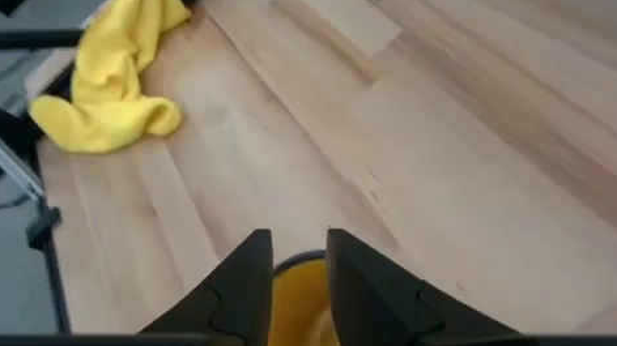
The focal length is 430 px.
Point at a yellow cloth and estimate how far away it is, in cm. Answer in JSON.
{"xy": [94, 124], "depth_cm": 56.6}
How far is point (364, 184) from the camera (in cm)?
36.6
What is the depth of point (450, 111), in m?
0.36
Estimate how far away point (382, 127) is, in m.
0.38
